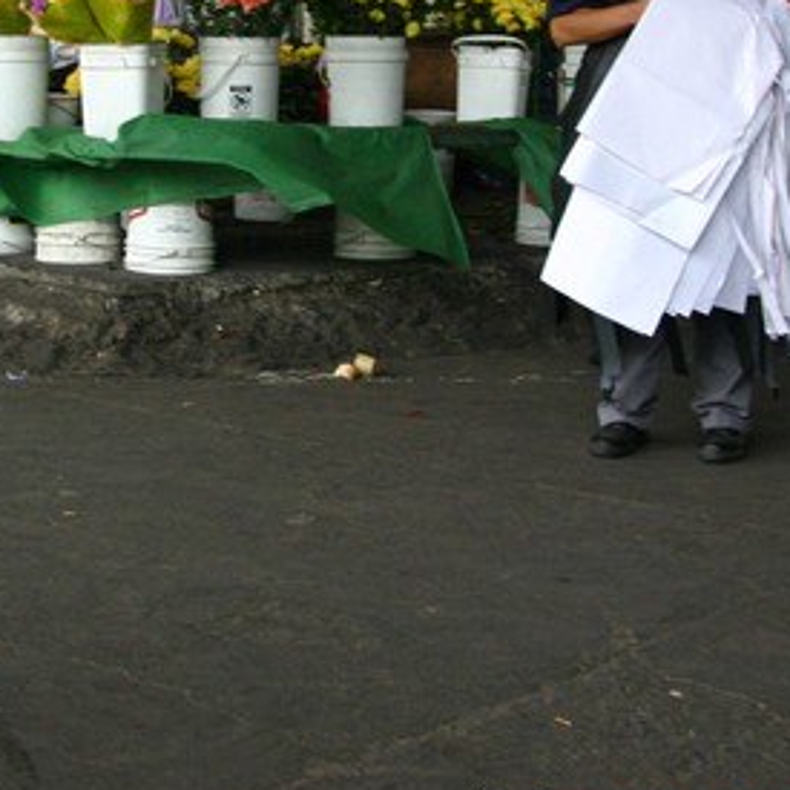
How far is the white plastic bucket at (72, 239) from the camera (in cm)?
787.9
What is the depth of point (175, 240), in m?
7.637
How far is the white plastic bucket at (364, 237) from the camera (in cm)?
795.7
